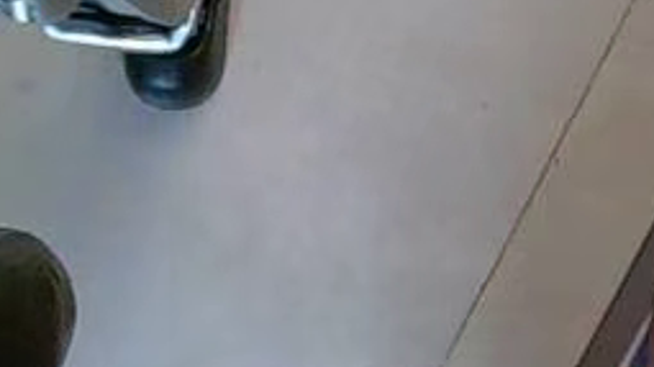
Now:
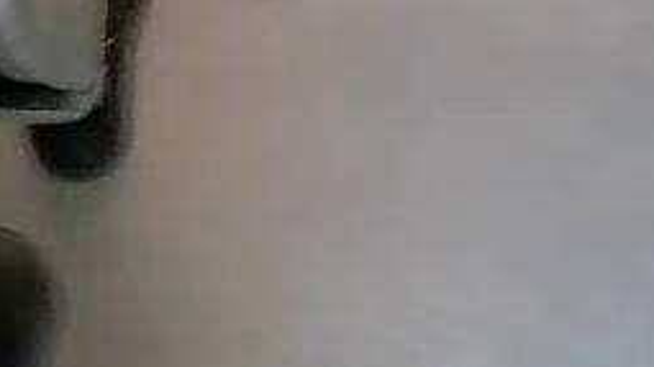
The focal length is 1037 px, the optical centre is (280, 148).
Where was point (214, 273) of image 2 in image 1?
out of view
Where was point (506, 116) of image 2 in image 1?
[152, 281]
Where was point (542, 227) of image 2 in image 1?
out of view
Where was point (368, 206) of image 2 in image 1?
out of view
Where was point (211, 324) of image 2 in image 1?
out of view
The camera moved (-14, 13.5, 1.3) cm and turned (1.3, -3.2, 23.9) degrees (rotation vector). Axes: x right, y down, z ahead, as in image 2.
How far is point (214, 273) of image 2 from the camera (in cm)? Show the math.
In image 1: out of view, so can't triangulate
Depth ~ 64.2 cm
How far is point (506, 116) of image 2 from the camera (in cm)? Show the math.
In image 1: (152, 281)
Lens distortion: small
Without the rotation = (152, 281) rotated by (-1.3, 3.2, -23.9) degrees = (278, 332)
Shift in x = 278 - 506 = -228 px
Pixels from centre = 278 - 280 = -2 px
Depth = (focal length * move right - pixels from centre * move ahead) / shift = (1037 * (-14) - (-2) * 1.3) / (-228) = (-14518 - (-2.6)) / (-228) = -14515.4 / (-228) = 63.7 cm
